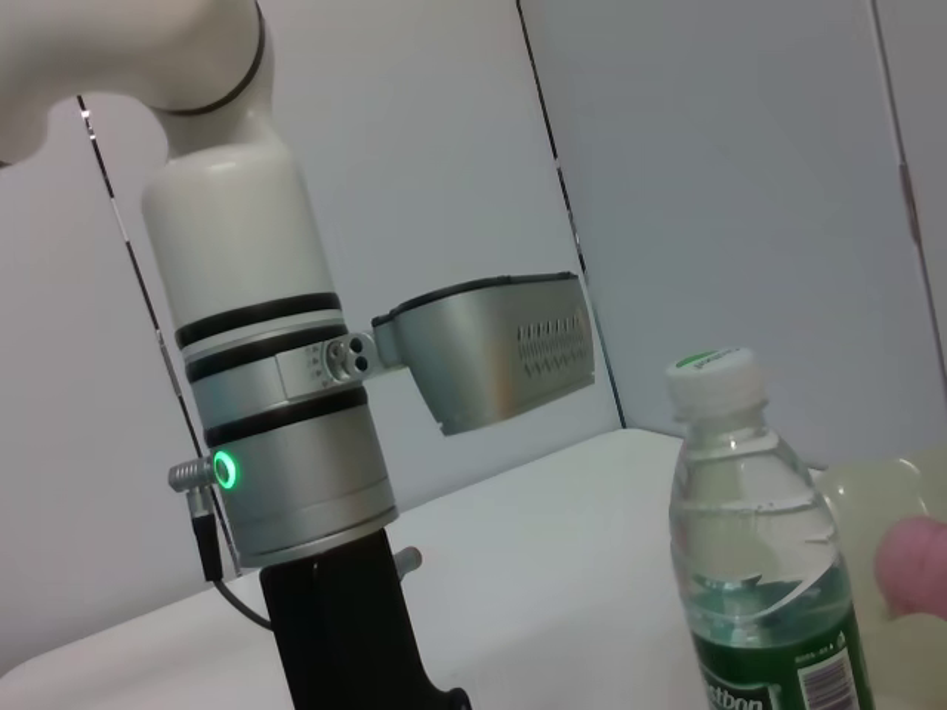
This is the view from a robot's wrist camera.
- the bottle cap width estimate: 3.1 cm
